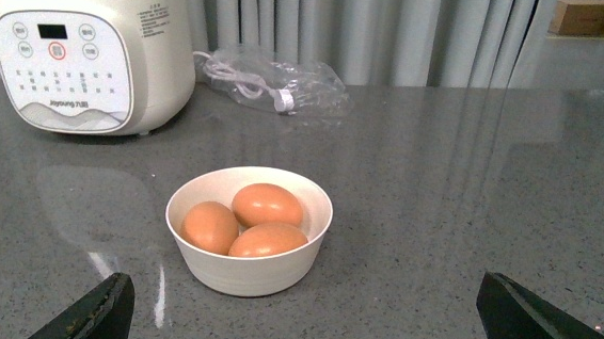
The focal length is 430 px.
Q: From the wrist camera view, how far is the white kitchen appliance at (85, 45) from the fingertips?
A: ~41.7 cm.
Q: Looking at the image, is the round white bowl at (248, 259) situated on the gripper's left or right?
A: Left.
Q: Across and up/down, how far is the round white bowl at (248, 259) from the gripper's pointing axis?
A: Left by 1.8 cm, down by 9.6 cm.
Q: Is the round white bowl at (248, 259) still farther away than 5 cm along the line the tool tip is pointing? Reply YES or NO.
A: YES.
